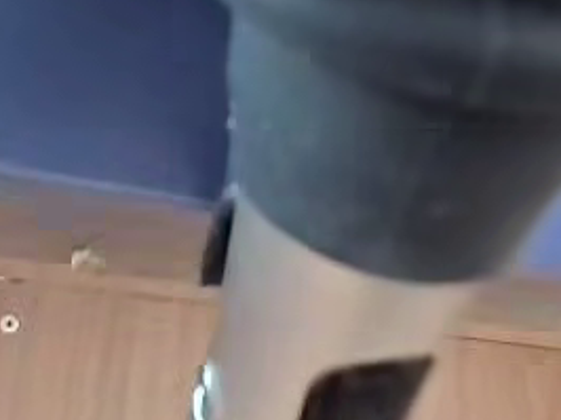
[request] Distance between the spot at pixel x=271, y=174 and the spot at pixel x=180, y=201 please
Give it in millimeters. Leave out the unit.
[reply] 16
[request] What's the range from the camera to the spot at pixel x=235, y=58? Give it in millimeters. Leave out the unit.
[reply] 59
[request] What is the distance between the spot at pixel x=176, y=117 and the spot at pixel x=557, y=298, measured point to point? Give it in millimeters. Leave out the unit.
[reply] 68
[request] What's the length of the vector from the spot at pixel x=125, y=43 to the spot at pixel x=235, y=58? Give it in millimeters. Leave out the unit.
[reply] 19
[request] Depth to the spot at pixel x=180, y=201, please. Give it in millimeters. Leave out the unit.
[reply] 73
